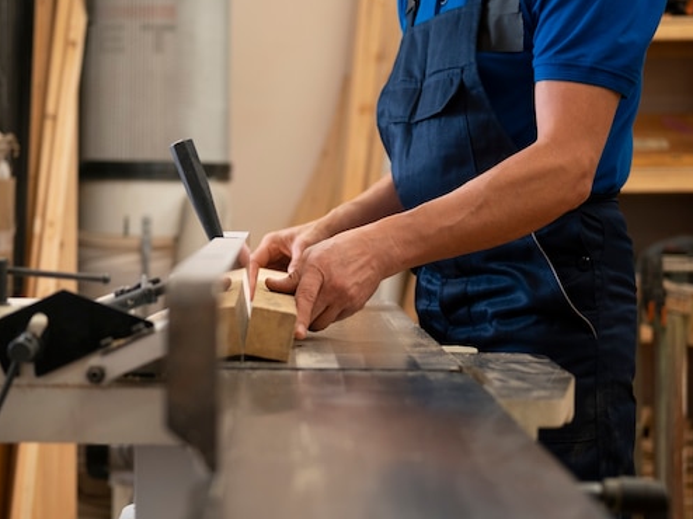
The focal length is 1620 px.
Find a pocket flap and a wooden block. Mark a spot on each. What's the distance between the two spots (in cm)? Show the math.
Pocket flap: at (436, 94), depth ~ 216.3 cm
Wooden block: at (271, 321), depth ~ 177.6 cm
Offset in the image plane ~ 36.4 cm
Depth offset = 216.3 - 177.6 = 38.7 cm
Total distance = sqrt(offset in the image plane**2 + depth offset**2) = sqrt(36.4**2 + 38.7**2) = 53.1 cm
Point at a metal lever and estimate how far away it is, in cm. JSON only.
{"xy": [197, 185], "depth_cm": 196.6}
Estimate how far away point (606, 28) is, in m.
1.934
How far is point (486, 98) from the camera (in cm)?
209.4
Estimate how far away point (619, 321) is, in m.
2.098
